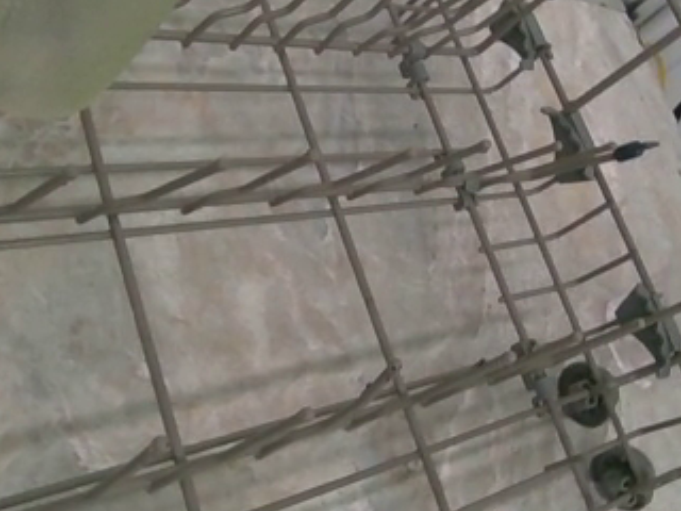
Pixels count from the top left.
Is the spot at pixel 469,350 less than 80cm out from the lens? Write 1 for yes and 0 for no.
1
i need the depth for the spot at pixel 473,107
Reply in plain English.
I'd estimate 54.6cm.
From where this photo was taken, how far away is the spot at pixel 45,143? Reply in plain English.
Looks like 36.4cm.
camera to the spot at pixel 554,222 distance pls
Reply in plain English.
Close to 54.2cm.
